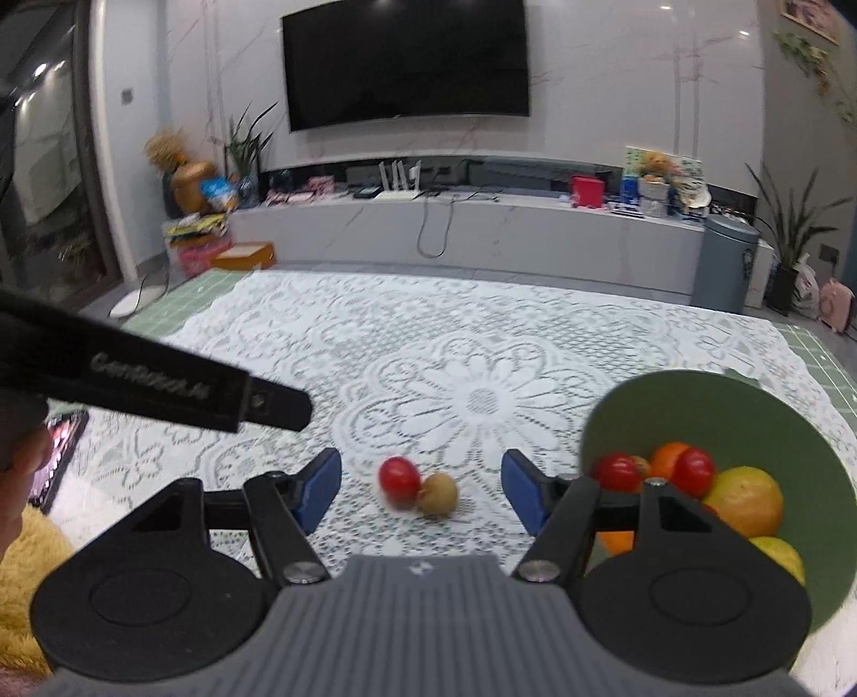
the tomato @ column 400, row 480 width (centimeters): 3
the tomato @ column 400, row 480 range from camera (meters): 0.25
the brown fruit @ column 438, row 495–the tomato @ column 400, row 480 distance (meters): 0.03
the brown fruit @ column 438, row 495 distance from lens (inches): 10
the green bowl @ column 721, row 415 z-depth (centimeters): 23
